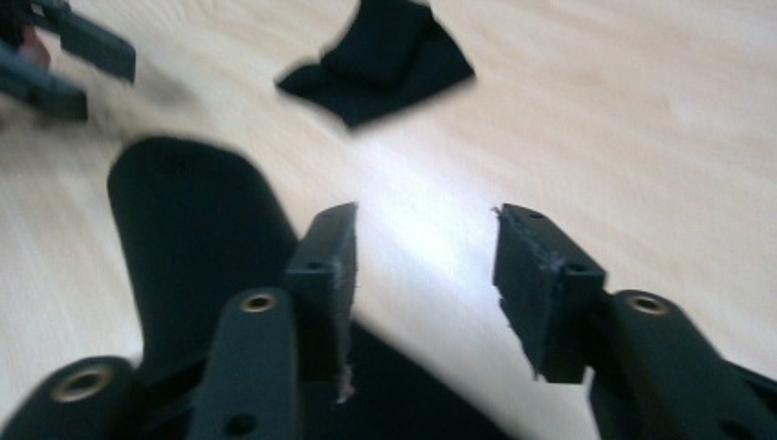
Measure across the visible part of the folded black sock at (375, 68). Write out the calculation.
True size ≈ 9.5 cm
Endpoints: (322, 108), (439, 22)
Size in pixels = √((439 − 322)² + (108 − 22)²) = 145 px
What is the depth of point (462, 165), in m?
0.214
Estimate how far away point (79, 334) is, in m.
0.181
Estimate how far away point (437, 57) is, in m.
0.246
